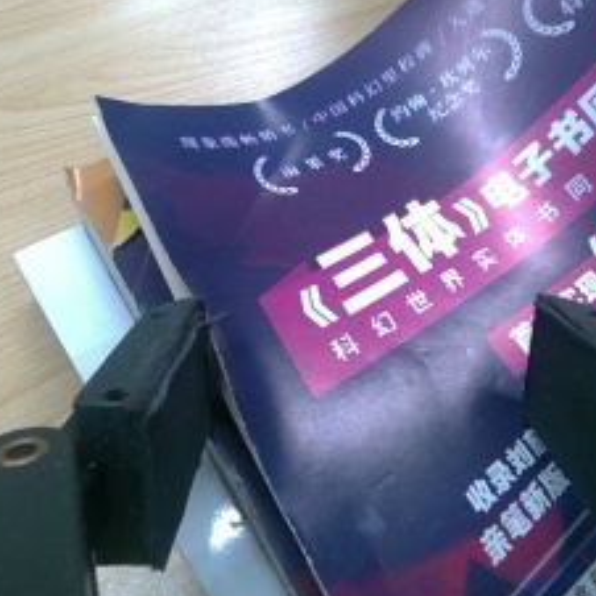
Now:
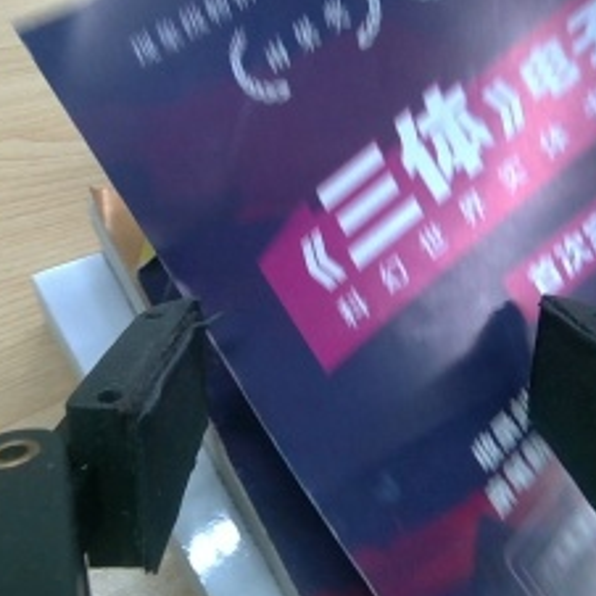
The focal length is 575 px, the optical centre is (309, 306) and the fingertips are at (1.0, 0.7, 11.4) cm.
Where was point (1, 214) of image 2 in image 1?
out of view
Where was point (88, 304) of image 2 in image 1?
[71, 279]
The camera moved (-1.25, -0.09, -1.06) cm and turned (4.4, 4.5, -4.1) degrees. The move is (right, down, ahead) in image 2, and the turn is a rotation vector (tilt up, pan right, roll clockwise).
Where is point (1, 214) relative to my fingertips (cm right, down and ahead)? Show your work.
Same point in image 1: out of view, so can't triangulate
Estimated depth ~ 17.7 cm
Right of the camera = (x - centre x) * depth / focal length = (1 - 309) * 17.7 / 575 = -9.5 cm
Down from the camera = (y - centre y) * depth / focal length = (214 - 306) * 17.7 / 575 = -2.8 cm
Offset = (right, down, depth) - fingertips = (-9.5, -2.8, 17.7) - (1.0, 0.7, 11.4) = (-10.5, -3.5, 6.3) cm
If I closed now, would that point be between the fingertips? no
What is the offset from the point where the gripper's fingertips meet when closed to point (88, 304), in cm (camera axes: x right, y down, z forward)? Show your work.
Same point in image 1: (71, 279)
Lens distortion: small
Corrected for the turn = (71, 279) rotated by (-4.4, -4.5, 4.1) degrees = (18, 304)
Parallax in x = 18 - 88 = -70 px
Pixels from centre = 18 - 309 = -291 px
Depth = (focal length * move right - pixels from centre * move ahead) / parallax = (575 * (-1.25) - (-291) * (-1.06)) / (-70) = (-718.75 - 308.46) / (-70) = -1027.21 / (-70) = 14.7 cm
Right of the camera = (x - centre x) * depth / focal length = (88 - 309) * 14.7 / 575 = -5.6 cm
Down from the camera = (y - centre y) * depth / focal length = (304 - 306) * 14.7 / 575 = -0.1 cm
Offset = (right, down, depth) - fingertips = (-5.6, -0.1, 14.7) - (1.0, 0.7, 11.4) = (-6.6, -0.8, 3.3) cm
If I closed now, would that point be between the fingertips? no
